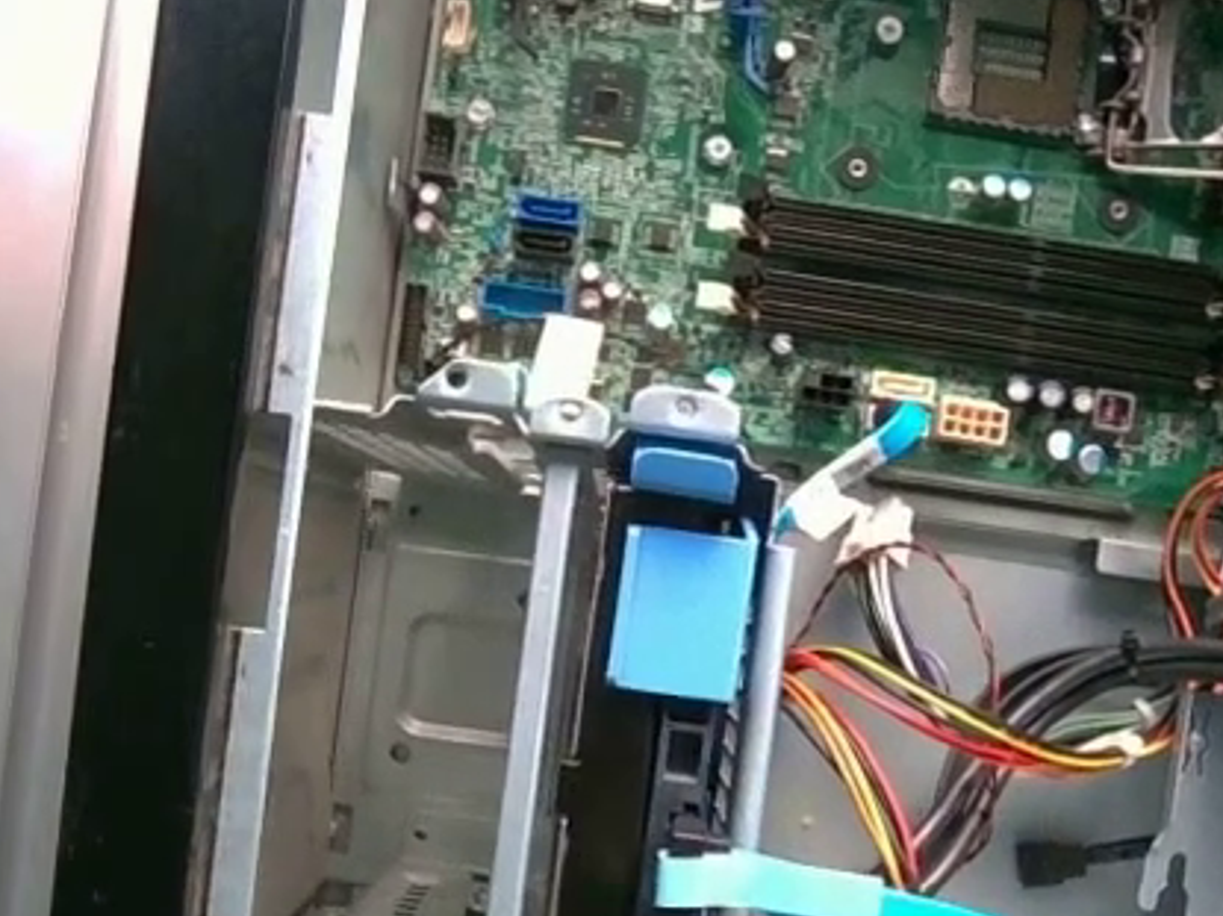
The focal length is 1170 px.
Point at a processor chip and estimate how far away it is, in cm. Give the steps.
Pixel: (1009, 72)
Endpoints: (944, 46), (1081, 68)
Size in pixels = sqrt((1081 - 944)^2 + (68 - 46)^2) = 139 px
Actual size: about 3.8 cm
Depth = focal length * actual size / size in pixels = 1170 * 3.8 / 139 = 32.0 cm
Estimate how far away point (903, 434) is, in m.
0.277
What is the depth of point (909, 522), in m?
0.329
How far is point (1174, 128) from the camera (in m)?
0.321
